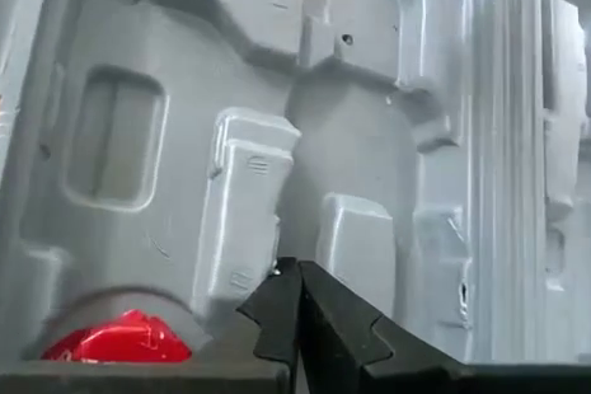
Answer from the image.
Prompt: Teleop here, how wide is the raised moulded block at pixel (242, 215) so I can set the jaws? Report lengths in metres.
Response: 0.018 metres.

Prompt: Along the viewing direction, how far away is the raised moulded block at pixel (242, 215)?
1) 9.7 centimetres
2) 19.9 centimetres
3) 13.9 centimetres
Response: 1

